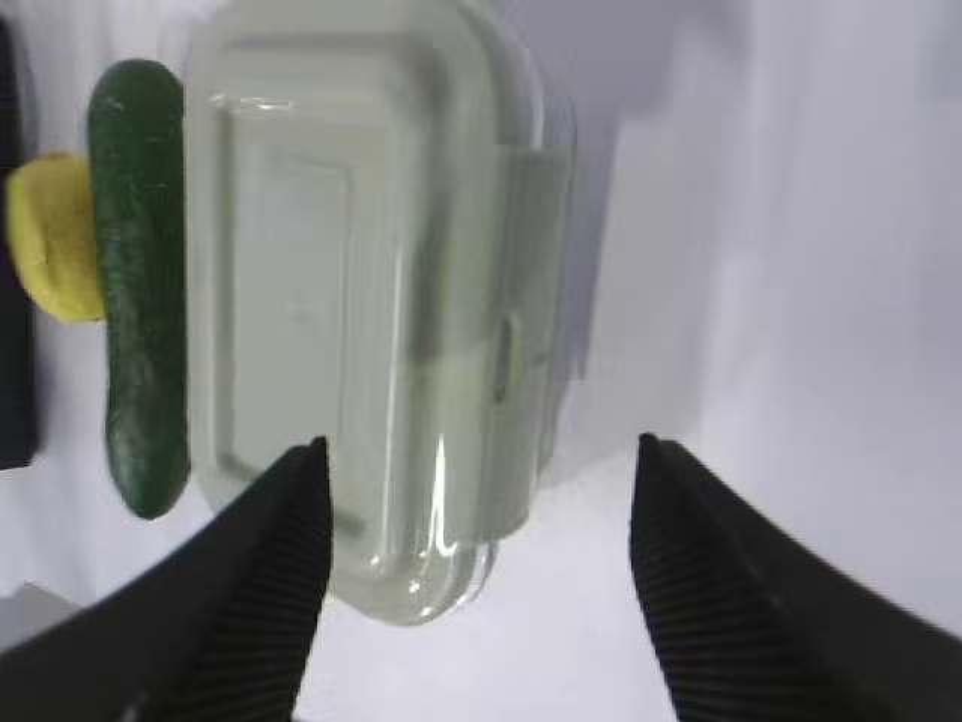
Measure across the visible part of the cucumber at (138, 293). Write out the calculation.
Actual size ≈ 16.7 cm
Edges: (134, 60), (142, 516)
Apparent size = √((142 - 134)² + (516 - 60)²) = 456 px
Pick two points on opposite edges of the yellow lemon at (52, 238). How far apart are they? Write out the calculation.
Actual size ≈ 6.4 cm
Edges: (44, 158), (61, 321)
Apparent size = √((61 - 44)² + (321 - 158)²) = 164 px
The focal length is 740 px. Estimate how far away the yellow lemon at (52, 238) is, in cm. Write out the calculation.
Depth = focal length · actual size / apparent size = 740 · 6.4 / 164 = 28.9 cm
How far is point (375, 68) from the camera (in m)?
0.14
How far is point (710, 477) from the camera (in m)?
0.10
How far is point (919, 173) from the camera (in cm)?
14.7
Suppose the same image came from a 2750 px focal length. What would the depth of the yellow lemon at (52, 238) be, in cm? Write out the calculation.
Depth = focal length · actual size / apparent size = 2750 · 6.4 / 164 = 107.3 cm
